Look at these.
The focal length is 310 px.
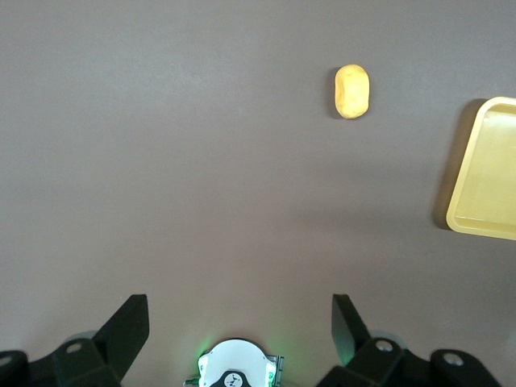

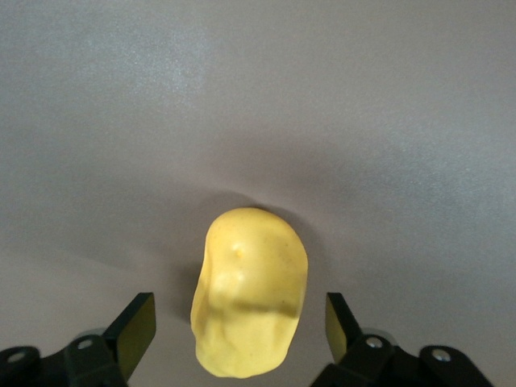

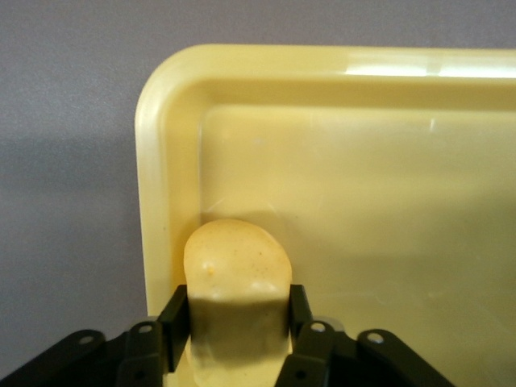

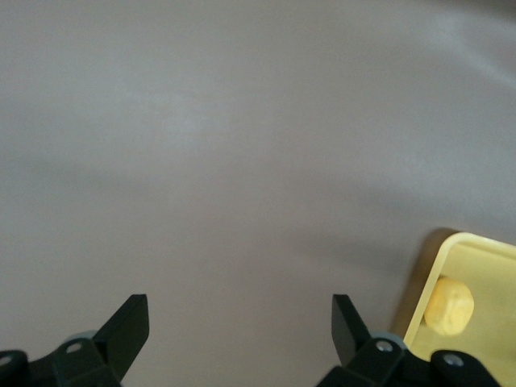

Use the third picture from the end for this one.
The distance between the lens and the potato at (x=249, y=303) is 13.9 cm.
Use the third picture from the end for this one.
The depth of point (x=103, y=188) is 17.6 cm.
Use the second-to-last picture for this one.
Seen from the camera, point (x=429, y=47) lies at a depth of 16.3 cm.
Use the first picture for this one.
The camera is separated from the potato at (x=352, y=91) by 53.6 cm.
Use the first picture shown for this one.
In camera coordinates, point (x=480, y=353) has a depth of 69.9 cm.
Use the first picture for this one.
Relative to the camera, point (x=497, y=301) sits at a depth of 66.9 cm.
